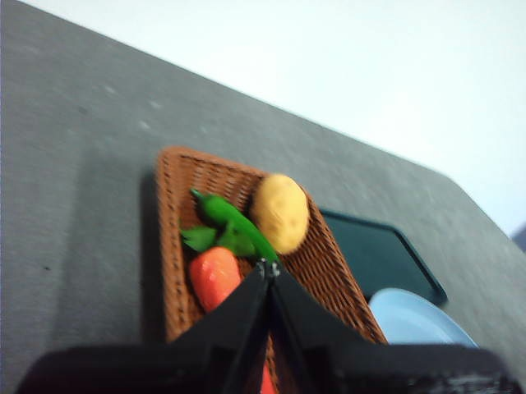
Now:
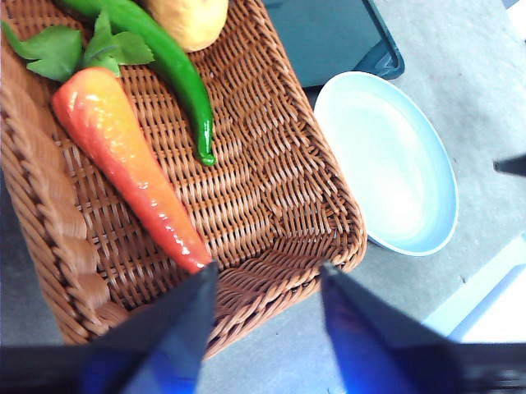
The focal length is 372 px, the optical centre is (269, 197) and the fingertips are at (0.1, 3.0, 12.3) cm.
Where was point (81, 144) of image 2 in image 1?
[201, 294]
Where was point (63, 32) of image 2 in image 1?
[206, 228]
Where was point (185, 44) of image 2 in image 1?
[276, 247]
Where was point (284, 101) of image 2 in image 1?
[343, 292]
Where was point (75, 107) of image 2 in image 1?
[205, 266]
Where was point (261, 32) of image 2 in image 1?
[328, 246]
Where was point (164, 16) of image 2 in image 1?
[265, 228]
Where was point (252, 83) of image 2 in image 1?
[319, 279]
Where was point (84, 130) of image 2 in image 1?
[207, 282]
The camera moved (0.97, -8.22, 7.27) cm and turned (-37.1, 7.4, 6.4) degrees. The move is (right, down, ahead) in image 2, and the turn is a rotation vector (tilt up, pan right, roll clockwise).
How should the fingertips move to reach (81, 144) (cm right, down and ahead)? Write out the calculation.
In image 1: (201, 294)
Lens distortion: small
Without the rotation = (201, 294) rotated by (37.1, -7.4, -6.4) degrees = (142, 53)
Disparity in y = 53 - 144 = -91 px
Pixels from centre = 53 - 197 = -144 px
Depth = (focal length · move down - pixels from centre · move ahead) / disparity = (372 · (-8.22) - (-144) · 7.27) / (-91) = (-3057.84 - (-1046.88)) / (-91) = -2010.96 / (-91) = 22.1 cm
Right of the camera ≈ -11.0 cm
Down from the camera ≈ -3.2 cm
From the fingertips = (right, down, depth) - fingertips = (-11.0, -3.2, 22.1) - (0.1, 3.0, 12.3) = (-11.1, -6.2, 9.8) cm
Between the fingers? no
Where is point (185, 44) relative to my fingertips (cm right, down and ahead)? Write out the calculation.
In image 1: (276, 247)
Lens distortion: small
Without the rotation = (276, 247) rotated by (37.1, -7.4, -6.4) degrees = (215, -12)
Disparity in y = -12 - 44 = -56 px
Pixels from centre = -12 - 197 = -209 px
Depth = (focal length · move down - pixels from centre · move ahead) / disparity = (372 · (-8.22) - (-209) · 7.27) / (-56) = (-3057.84 - (-1519.43)) / (-56) = -1538.41 / (-56) = 27.5 cm
Right of the camera = (x - centre x) · depth / focal length = (185 - 269) · 27.5 / 372 = -6.2 cm
Down from the camera = (y - centre y) · depth / focal length = (44 - 197) · 27.5 / 372 = -11.3 cm
From the fingertips = (right, down, depth) - fingertips = (-6.2, -11.3, 27.5) - (0.1, 3.0, 12.3) = (-6.3, -14.3, 15.2) cm
Between the fingers? no
